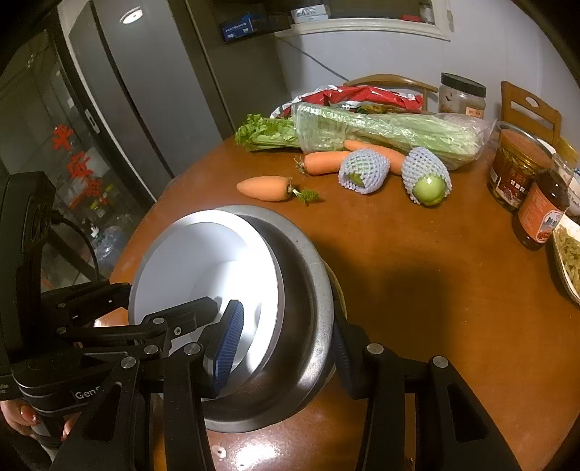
[request] If I'm looking through this camera, how far away is the red packet seen at column 363, row 94 (millimetres)? Leave out the unit.
[reply] 274
[request] how far is it pixel column 352, row 383 to the red packet seen at column 363, row 94
I need it in millimetres. Leave out the unit.
[reply] 368
[request] Does the steel bowl seen at column 308, row 308 sit beyond the 60 mm mark from the camera?
[reply] Yes
[request] What is the distance between pixel column 436, row 257 and the steel bowl seen at column 308, row 308, measured point to point (millimetres)? Leave out the unit.
[reply] 168
[request] Verify: pixel column 145, row 353 has smaller depth from the camera than pixel column 280, row 425.
[reply] Yes
[request] Need depth of pixel column 352, row 383 from the camera. I need it in millimetres. Leave out the unit.
[reply] 65
[request] In this photo, does pixel column 306, row 220 lie less than 500 mm from the point the shot was taken from?
[reply] Yes
